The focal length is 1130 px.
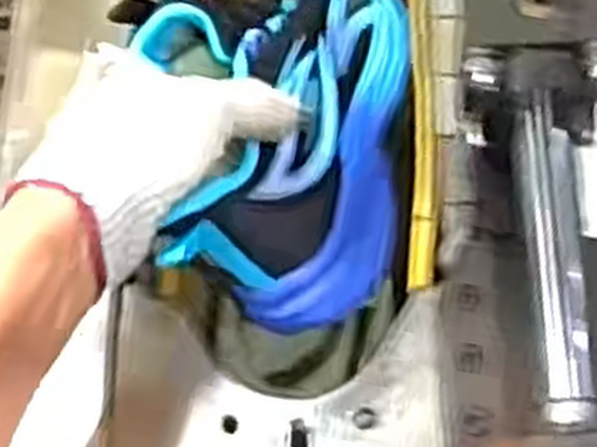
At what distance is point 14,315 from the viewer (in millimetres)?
430

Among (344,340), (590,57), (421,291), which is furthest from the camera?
(344,340)

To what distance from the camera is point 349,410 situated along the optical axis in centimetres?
53.8

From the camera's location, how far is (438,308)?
1.800ft

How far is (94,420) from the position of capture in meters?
0.534

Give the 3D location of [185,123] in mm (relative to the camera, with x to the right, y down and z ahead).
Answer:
(-47, -42, 487)

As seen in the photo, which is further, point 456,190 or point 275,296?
point 456,190

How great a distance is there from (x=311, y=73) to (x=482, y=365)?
0.178m

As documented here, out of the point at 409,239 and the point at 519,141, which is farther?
the point at 409,239

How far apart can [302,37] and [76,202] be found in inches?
7.50

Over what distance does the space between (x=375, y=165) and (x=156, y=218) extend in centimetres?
14.4

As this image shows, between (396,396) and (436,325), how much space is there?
0.040 m

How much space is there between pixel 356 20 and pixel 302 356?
0.636 ft

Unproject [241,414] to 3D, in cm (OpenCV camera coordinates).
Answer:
(-2.7, 9.1, 54.0)

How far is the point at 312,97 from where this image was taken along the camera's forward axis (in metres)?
0.586

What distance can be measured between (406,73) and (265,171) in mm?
142

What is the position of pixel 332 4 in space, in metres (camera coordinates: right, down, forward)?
(0.019, -0.121, 0.633)

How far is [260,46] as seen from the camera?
56.7cm

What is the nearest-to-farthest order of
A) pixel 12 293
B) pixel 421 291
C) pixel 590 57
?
pixel 12 293, pixel 590 57, pixel 421 291

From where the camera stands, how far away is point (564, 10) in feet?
1.683

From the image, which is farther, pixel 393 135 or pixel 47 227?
pixel 393 135

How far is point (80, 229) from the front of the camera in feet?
1.503

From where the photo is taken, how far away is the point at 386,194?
58.4 cm
